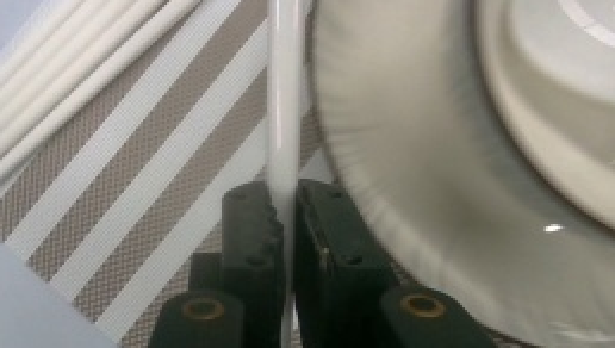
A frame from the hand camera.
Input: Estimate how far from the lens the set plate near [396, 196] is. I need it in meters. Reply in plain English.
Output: Approximately 0.177 meters.
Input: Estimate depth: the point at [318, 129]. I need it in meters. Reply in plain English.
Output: Looks like 0.190 meters.
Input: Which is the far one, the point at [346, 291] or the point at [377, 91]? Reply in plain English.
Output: The point at [377, 91], I'd say.
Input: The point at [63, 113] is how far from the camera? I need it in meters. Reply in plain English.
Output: About 0.178 meters.
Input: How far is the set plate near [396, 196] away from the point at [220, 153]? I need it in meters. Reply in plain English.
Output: It comes to 0.063 meters.
